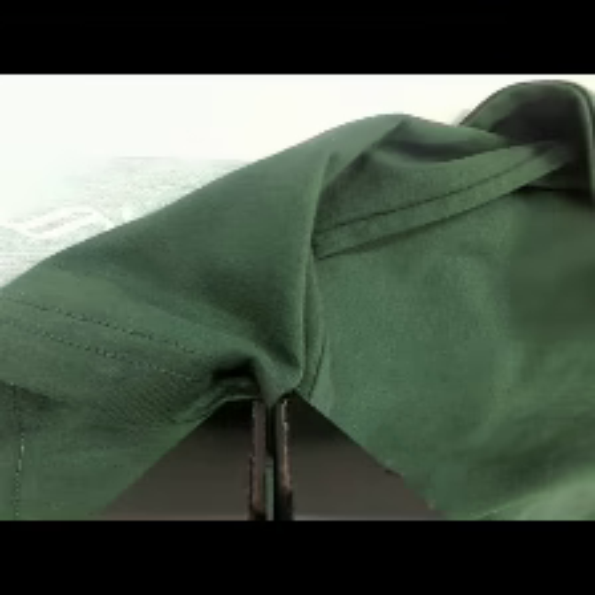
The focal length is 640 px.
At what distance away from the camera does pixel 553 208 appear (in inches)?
9.95

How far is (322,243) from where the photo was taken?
211 millimetres

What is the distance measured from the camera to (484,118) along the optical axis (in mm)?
235

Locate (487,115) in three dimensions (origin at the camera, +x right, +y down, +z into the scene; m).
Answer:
(0.078, -0.071, 0.235)

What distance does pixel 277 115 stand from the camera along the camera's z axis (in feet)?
0.68

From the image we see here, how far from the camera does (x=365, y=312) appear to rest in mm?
227

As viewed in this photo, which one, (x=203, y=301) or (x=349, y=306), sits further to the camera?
(x=349, y=306)

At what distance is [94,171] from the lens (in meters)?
0.18

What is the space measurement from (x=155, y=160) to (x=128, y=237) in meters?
0.04

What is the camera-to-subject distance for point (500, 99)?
0.765 ft

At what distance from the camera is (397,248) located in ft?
0.75

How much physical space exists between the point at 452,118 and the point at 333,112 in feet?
0.18

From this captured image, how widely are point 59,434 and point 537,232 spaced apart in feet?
0.63

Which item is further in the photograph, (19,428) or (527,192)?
(527,192)

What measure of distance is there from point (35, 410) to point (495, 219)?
17.8 cm

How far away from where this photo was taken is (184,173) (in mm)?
197

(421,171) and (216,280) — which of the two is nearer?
(216,280)

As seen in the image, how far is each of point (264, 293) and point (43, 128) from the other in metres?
0.08

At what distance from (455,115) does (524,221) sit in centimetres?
5.0

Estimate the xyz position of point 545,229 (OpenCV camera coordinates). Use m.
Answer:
(0.107, -0.031, 0.253)

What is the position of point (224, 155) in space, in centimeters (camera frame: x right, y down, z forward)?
(-1.7, -4.8, 20.2)
